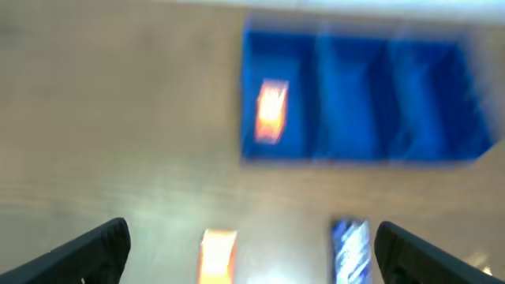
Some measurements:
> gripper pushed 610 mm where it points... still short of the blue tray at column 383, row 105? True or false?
False.
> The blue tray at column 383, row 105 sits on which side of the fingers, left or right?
Right.
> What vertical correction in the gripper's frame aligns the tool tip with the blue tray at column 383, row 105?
Down 32 mm.
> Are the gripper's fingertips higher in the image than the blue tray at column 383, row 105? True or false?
False.
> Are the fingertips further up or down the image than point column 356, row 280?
Up.
